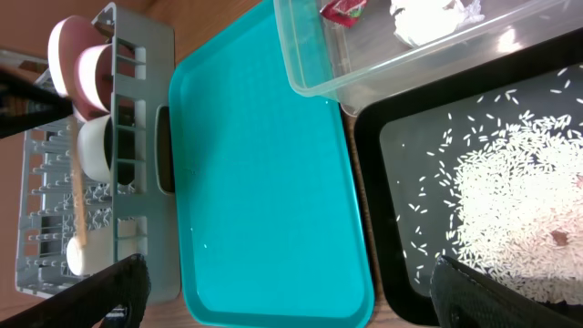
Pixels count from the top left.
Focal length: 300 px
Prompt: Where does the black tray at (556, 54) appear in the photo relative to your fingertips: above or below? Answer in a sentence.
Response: The black tray at (556, 54) appears above the fingertips in the photo.

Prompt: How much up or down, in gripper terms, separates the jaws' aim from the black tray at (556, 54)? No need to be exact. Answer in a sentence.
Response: In the wrist view, the vertical jog that puts the tool tip in line with the black tray at (556, 54) is 2 inches up.

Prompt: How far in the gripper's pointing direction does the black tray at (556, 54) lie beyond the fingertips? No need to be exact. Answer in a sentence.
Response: Along where the gripper points, the separation between its tips and the black tray at (556, 54) is 6 inches.

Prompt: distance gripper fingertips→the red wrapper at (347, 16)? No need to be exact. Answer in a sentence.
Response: Distance from the claw tips to the red wrapper at (347, 16) is estimated at 11 inches.

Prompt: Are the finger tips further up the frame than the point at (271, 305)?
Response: Yes.

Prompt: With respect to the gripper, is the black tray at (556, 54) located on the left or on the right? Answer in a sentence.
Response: Relative to the gripper, the black tray at (556, 54) is on the right.

